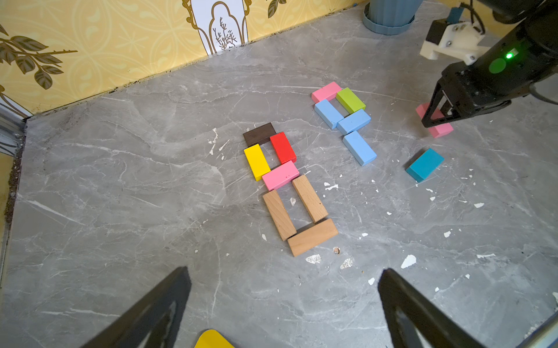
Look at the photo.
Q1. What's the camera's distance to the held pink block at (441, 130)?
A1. The held pink block at (441, 130) sits about 337 millimetres away.

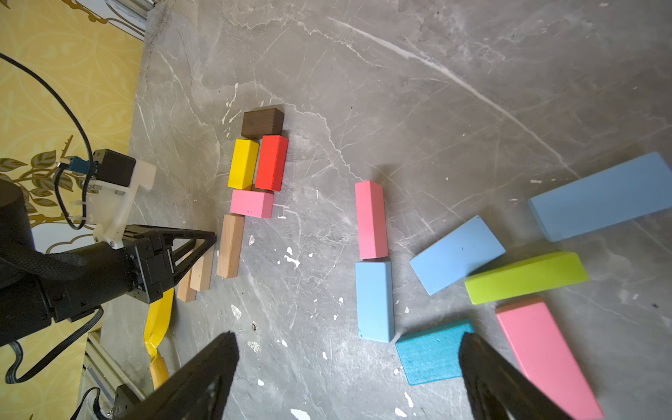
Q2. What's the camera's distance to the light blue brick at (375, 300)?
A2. The light blue brick at (375, 300) sits about 199 millimetres away.

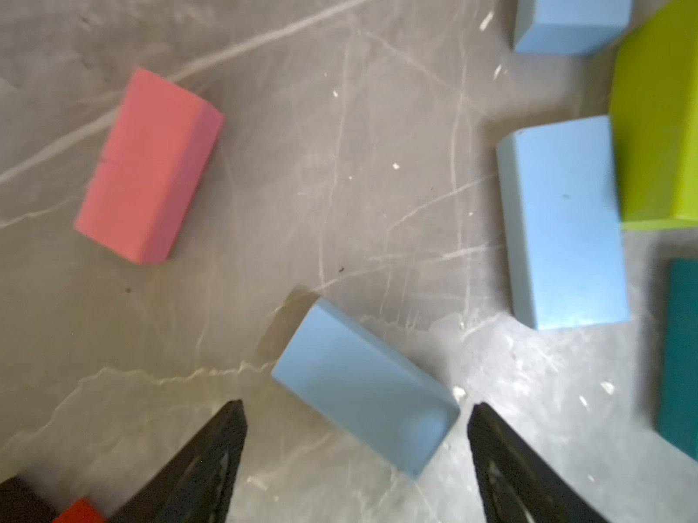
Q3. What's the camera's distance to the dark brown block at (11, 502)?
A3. The dark brown block at (11, 502) sits about 120 millimetres away.

